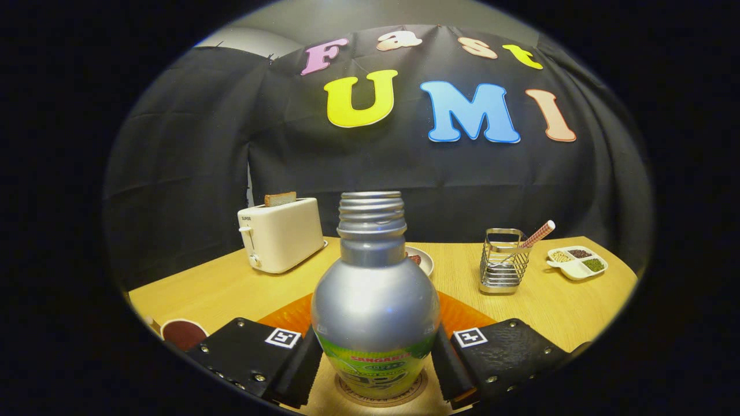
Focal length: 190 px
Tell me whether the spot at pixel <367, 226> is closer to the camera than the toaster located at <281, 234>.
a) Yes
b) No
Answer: a)
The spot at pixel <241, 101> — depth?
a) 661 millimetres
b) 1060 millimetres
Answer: a)
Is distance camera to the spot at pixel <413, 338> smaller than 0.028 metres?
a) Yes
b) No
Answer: b)
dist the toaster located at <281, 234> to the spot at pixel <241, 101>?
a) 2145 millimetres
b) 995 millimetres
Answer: b)
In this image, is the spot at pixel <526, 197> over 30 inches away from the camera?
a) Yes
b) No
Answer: b)
